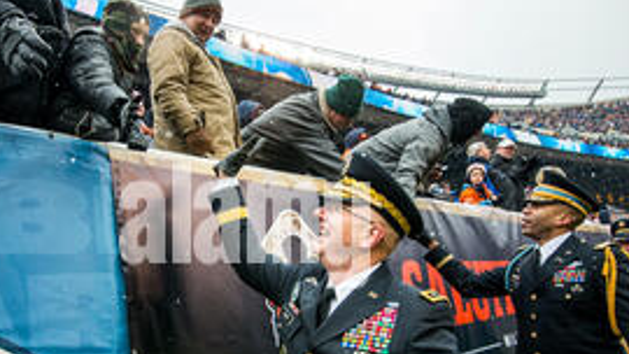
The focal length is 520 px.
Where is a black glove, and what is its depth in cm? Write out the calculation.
Location: (24, 47)
Edges: (5, 19), (43, 75)
Apparent size = √((43 - 5)² + (75 - 19)²) = 68 px
Actual size ≈ 19.7 cm
Depth = focal length · actual size / apparent size = 520 · 19.7 / 68 = 150.6 cm
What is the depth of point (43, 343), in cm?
154.6
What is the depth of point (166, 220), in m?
1.921
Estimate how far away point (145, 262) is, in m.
1.807
